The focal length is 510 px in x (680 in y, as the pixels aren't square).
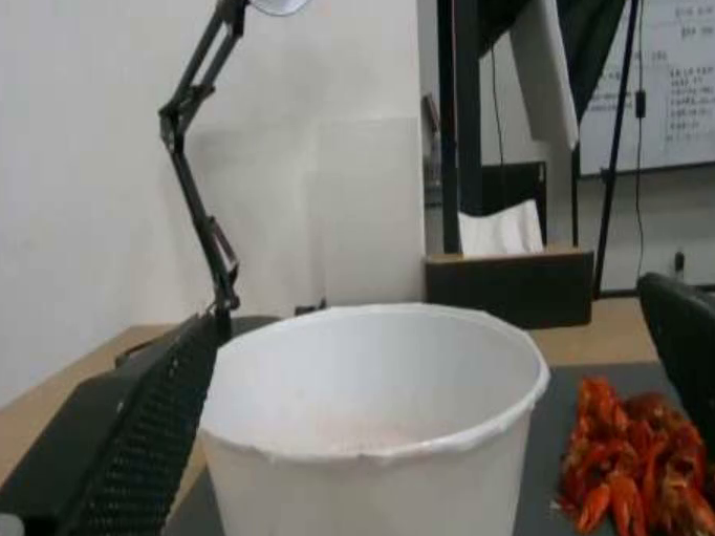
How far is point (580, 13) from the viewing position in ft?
4.028

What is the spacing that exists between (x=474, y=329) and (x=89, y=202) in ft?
2.275

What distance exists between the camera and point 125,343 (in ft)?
2.613

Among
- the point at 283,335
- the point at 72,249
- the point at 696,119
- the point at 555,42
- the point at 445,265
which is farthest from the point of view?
the point at 696,119

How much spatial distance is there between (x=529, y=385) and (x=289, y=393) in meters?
0.189

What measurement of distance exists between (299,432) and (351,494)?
183 mm

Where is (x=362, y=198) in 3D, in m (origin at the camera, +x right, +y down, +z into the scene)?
(0.008, -0.075, 0.747)

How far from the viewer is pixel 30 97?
0.819 m

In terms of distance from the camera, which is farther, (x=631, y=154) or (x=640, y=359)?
(x=631, y=154)

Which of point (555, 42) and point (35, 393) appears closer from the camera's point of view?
point (35, 393)

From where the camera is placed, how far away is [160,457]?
0.309 feet

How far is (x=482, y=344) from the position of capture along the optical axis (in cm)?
38.6

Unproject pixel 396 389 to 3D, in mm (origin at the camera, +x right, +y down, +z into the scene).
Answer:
(34, 78, 432)

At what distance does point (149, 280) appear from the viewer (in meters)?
0.849

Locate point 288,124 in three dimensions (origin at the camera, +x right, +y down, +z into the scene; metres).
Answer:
(-0.104, -0.164, 0.790)

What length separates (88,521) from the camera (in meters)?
0.073

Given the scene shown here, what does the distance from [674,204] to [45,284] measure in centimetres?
285.6

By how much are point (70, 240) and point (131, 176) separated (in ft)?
0.442

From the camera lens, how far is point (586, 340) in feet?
2.077

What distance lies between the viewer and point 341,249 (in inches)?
30.02

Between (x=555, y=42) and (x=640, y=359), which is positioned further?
(x=555, y=42)

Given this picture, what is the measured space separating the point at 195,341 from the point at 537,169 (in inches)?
107.03

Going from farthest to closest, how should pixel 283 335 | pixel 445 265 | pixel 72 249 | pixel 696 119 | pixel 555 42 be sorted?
pixel 696 119, pixel 555 42, pixel 72 249, pixel 445 265, pixel 283 335
